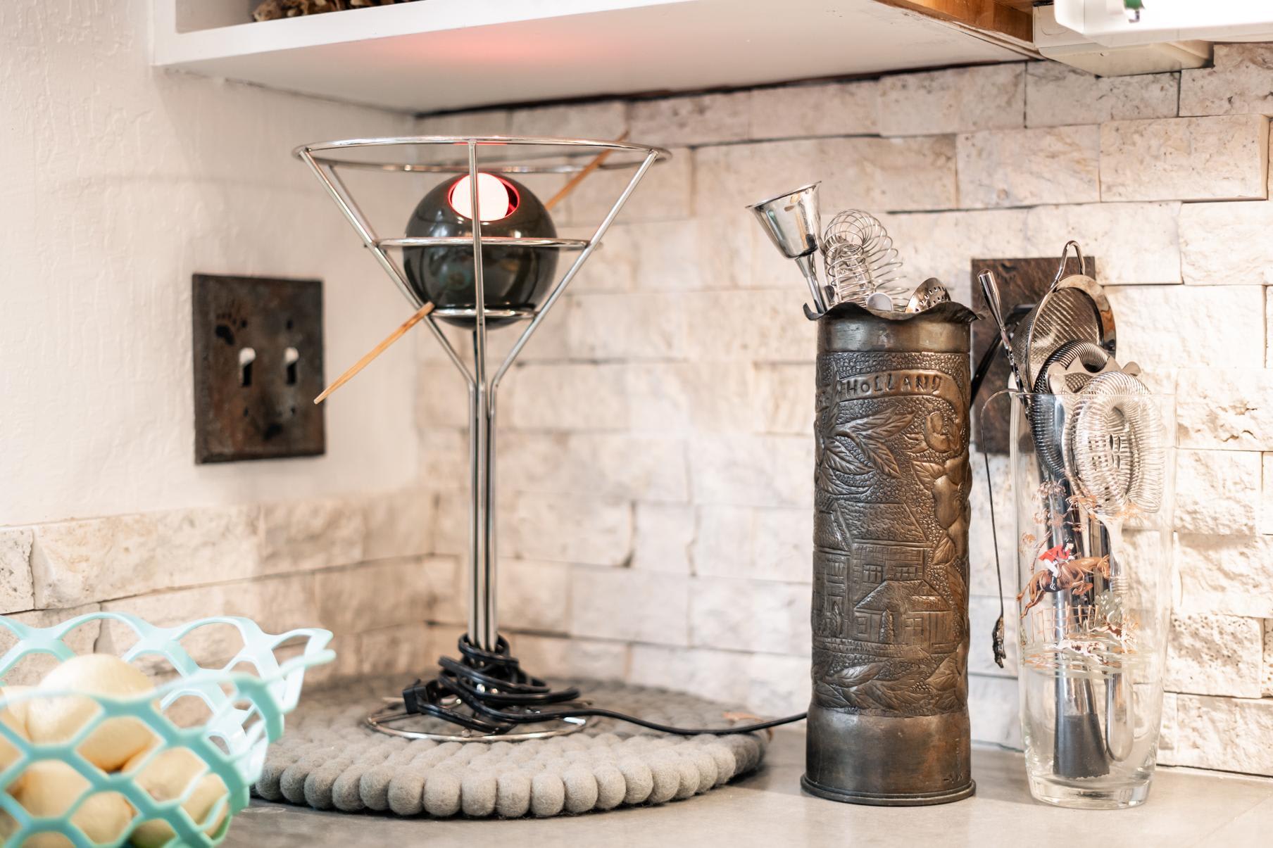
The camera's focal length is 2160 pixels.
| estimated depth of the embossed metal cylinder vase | 1.16 meters |
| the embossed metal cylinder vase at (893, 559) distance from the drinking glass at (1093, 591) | 0.11 meters |
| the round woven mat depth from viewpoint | 1.19 meters |
